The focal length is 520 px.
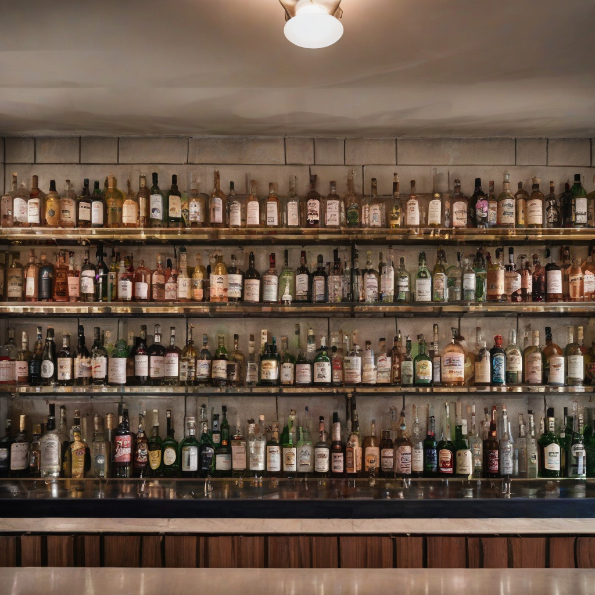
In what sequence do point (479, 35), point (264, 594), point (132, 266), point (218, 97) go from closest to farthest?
point (264, 594) → point (479, 35) → point (218, 97) → point (132, 266)

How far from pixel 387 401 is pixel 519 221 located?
4.24ft

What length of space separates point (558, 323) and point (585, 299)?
0.83ft

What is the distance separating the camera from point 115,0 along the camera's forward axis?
180 cm

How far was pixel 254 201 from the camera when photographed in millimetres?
2887

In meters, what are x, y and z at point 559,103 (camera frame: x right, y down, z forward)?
(1.33, -0.99, 2.61)

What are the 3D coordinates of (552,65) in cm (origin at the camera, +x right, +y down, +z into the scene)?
(111, -101, 224)

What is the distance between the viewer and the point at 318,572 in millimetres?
1164

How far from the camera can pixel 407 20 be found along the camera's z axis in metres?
1.92

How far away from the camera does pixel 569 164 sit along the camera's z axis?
3.13m

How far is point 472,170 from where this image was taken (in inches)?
123

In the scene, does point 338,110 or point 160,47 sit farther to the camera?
point 338,110

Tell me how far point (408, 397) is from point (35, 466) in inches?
84.8

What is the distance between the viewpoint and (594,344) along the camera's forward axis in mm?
3004

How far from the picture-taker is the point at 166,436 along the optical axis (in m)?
3.03

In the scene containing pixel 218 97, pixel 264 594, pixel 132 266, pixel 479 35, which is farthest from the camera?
pixel 132 266

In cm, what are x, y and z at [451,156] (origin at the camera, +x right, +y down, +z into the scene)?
(94, -86, 313)

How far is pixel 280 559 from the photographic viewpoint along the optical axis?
236cm

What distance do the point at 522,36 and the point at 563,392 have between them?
191 cm

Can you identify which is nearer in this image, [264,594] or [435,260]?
[264,594]

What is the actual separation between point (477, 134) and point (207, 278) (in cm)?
182

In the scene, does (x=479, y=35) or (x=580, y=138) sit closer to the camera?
(x=479, y=35)

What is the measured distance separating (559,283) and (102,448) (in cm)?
273
